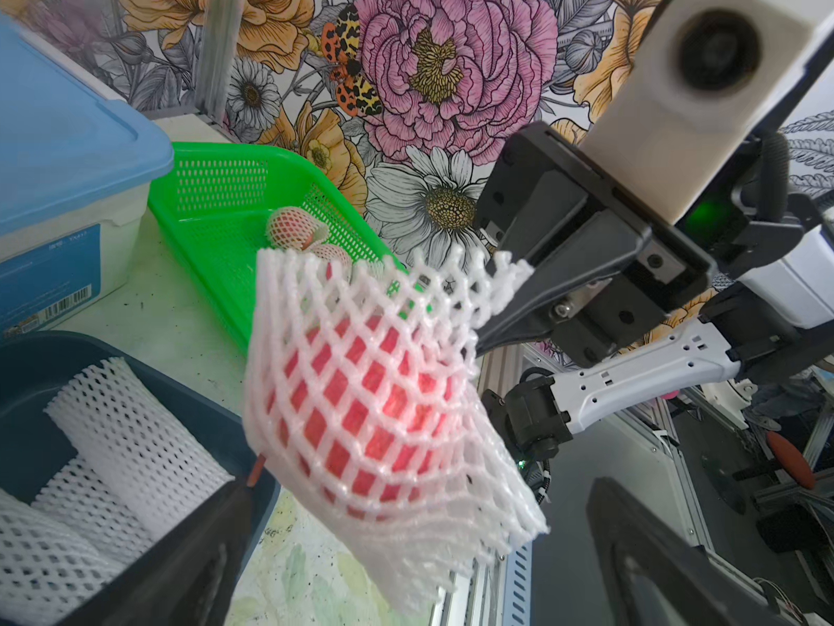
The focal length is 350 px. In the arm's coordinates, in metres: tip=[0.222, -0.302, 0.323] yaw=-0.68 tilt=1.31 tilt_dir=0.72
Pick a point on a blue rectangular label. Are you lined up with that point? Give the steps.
Blue rectangular label: at (40, 283)
Where the gripper would land if lowered vertically: (220, 621)
Error right in the image ≈ -0.227 m
Error up in the image ≈ 0.190 m
Image right, in the arm's axes = (cos(yaw), sin(yaw)) = (cos(-0.68), sin(-0.68)) = (0.778, -0.629)
Image up, in the arm's axes = (-sin(yaw), cos(yaw)) = (0.629, 0.778)
Move = error right * image right + error up * image up = -0.227 * (0.778, -0.629) + 0.190 * (0.629, 0.778) = (-0.057, 0.291) m
Goal = tip + move = (0.222, -0.302) + (-0.057, 0.291) = (0.165, -0.011) m
Length of the move = sqrt((-0.057)^2 + 0.291^2) = 0.297 m
Lined up (within 0.02 m)? 0.297 >= 0.02, so no
